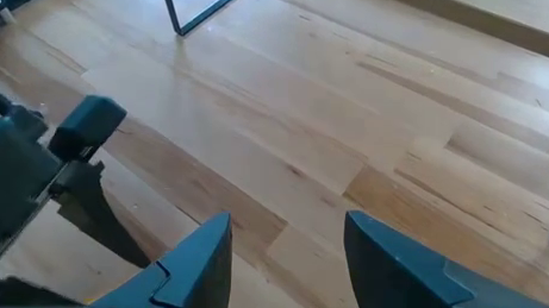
how much behind pixel [144, 233] is pixel [526, 117]
Roughly 5.2 centimeters.

Which sits in front relative to the camera, pixel [393, 293] or pixel [92, 278]?
Pixel [393, 293].

How far off is pixel [253, 245] from whoever took this picture?
Roughly 28.6 centimeters.

From the camera, how far is pixel [172, 220]?
Roughly 30.1 centimeters.

What's the camera depth reading for pixel [275, 220]?
Roughly 29.8 centimeters.

Pixel [172, 220] is how far from pixel [92, 278]?
Roughly 7.1 centimeters.

